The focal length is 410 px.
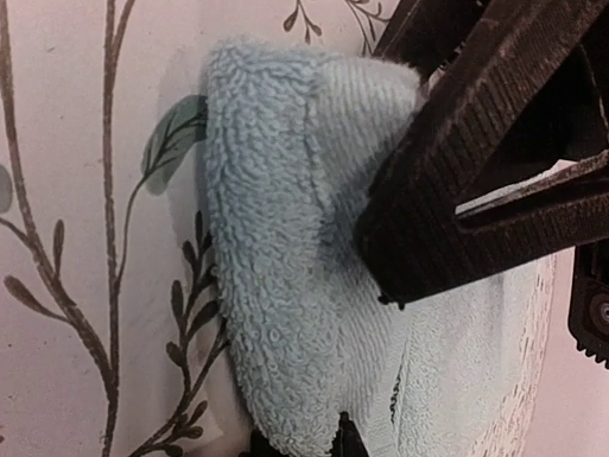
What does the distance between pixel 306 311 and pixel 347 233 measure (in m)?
0.02

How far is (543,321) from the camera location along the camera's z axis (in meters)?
0.47

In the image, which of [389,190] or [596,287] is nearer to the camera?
[389,190]

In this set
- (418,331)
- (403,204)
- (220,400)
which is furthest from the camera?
(418,331)

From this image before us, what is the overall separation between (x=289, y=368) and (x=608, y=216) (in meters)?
0.07

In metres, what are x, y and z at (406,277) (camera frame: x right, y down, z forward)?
(0.017, 0.008, 0.064)

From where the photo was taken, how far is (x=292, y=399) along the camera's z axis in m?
0.08

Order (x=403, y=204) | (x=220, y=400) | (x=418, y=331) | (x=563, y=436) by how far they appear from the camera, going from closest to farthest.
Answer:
1. (x=403, y=204)
2. (x=220, y=400)
3. (x=418, y=331)
4. (x=563, y=436)

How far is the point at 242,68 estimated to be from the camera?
2.53 inches

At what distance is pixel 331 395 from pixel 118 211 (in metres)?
0.06

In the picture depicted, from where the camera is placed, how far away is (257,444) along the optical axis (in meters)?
0.09

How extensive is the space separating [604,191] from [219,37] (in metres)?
0.08

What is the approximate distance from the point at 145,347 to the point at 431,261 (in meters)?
0.05

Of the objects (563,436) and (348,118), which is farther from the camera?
(563,436)

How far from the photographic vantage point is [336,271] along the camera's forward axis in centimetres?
7.5

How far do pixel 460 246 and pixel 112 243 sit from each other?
0.06 meters

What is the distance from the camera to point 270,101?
0.06 meters

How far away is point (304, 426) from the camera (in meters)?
0.08

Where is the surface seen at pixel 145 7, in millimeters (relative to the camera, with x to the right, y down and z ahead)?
(-29, -40, 63)

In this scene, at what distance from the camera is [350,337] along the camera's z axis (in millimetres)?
82

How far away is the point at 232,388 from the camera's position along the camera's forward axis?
8.2 cm

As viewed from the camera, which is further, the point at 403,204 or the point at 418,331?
the point at 418,331

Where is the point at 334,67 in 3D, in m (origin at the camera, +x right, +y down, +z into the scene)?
(0.005, -0.027, 0.064)
